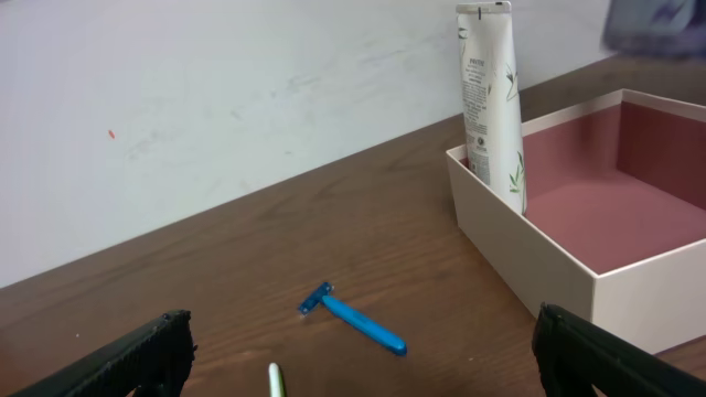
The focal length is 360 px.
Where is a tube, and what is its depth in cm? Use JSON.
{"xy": [489, 70], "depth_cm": 27.7}
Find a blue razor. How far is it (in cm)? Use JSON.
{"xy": [381, 335], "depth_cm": 28.4}
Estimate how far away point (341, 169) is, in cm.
59.5
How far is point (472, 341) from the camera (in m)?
0.270
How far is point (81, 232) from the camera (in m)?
0.572
